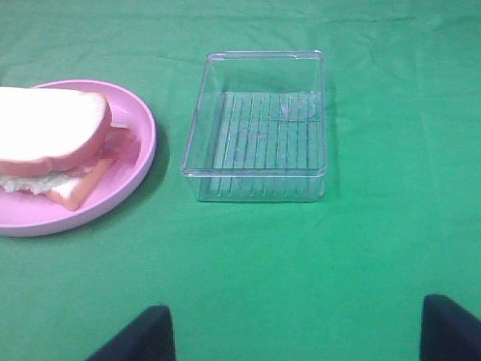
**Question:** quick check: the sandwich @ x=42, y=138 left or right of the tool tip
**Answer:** left

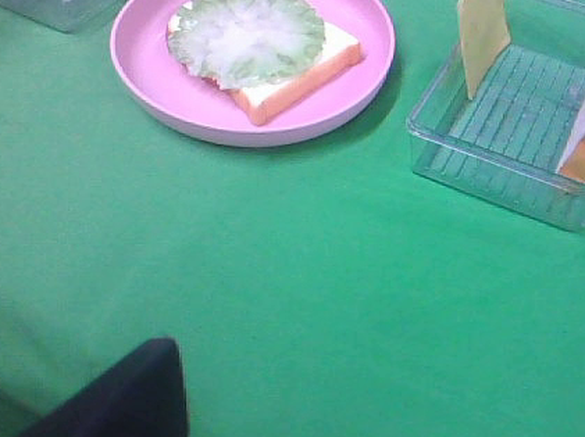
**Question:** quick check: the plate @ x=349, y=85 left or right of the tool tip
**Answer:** left

